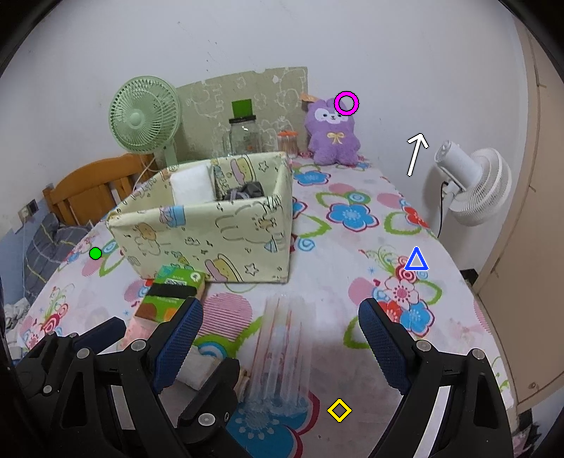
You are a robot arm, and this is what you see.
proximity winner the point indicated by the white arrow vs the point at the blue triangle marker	The point at the blue triangle marker.
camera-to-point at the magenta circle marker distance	0.538 m.
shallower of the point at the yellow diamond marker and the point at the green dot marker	The point at the yellow diamond marker.
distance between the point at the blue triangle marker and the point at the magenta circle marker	0.534 m.
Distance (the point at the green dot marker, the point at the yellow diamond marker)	0.447 m.
